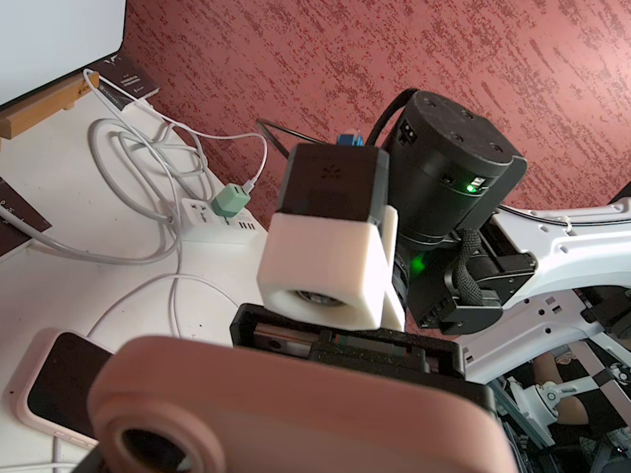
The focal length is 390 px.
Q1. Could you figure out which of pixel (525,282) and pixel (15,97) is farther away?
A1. pixel (15,97)

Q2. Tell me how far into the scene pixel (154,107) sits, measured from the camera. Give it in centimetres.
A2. 71.6

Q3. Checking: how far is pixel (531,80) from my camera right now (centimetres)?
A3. 65.4

